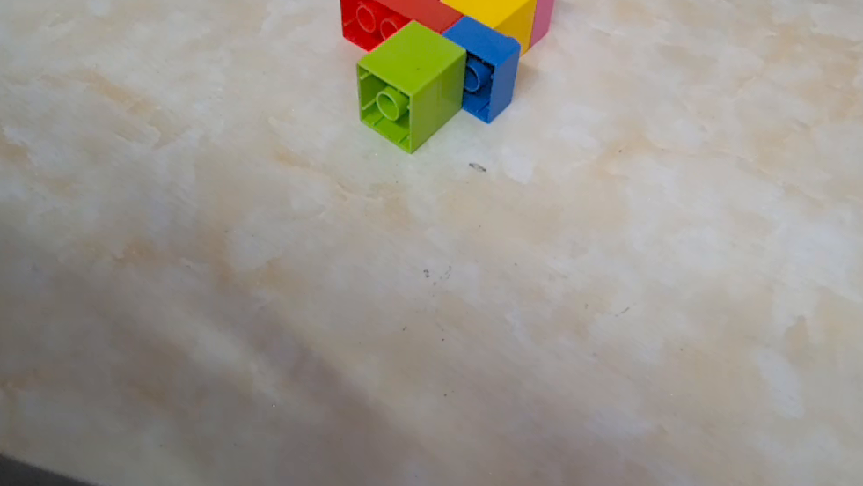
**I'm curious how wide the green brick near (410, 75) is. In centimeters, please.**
5 cm

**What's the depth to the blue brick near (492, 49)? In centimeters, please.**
26 cm

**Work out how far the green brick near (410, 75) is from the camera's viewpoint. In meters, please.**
0.25 m

